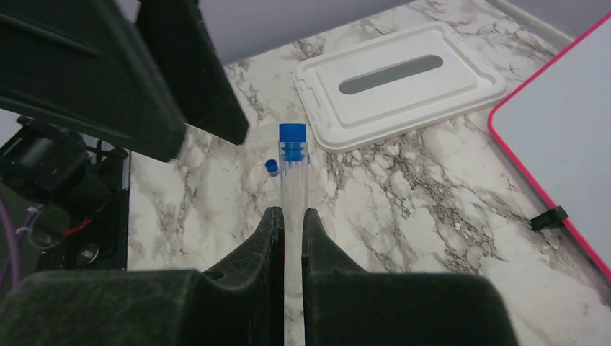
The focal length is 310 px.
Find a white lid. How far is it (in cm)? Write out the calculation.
Pixel: (389, 86)
Opposite edges: (306, 112), (481, 56)
Span in the image = sqrt((481 - 306)^2 + (112 - 56)^2) = 184 px
Physical span ≈ 29.0 cm
Depth = focal length * physical span / span in the image = 310 * 29.0 / 184 = 48.9 cm
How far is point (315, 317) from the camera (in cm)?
3.1
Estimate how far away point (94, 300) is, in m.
0.032
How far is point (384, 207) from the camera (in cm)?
38.4
